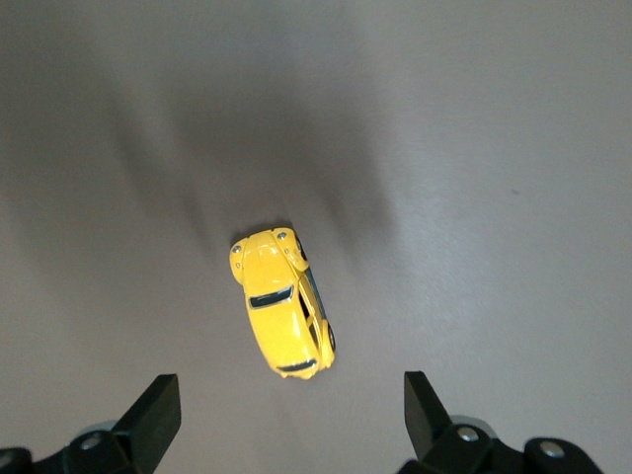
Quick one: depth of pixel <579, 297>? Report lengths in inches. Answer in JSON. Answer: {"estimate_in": 9.5}
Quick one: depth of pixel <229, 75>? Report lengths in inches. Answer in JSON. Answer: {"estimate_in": 9.2}
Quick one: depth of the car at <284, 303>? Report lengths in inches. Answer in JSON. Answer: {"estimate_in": 8.8}
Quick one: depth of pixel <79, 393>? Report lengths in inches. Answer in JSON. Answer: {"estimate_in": 11.5}
